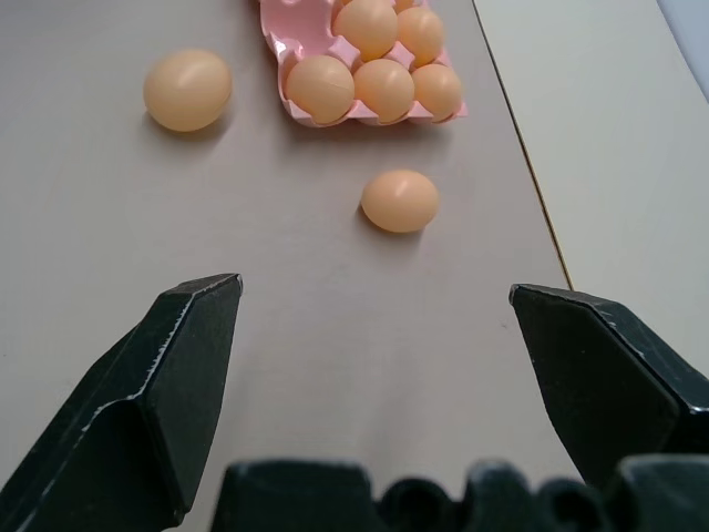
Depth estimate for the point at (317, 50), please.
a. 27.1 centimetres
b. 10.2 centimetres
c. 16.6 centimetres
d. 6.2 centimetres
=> a.
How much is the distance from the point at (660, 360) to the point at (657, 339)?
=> 0.5 centimetres
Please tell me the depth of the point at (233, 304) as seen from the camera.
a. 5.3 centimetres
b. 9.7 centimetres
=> b.
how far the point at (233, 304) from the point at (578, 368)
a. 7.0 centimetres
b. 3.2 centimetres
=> a.
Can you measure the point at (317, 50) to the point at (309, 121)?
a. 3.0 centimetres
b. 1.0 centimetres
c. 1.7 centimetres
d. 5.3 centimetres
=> d.
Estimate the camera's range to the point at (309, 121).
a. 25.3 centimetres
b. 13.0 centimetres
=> a.
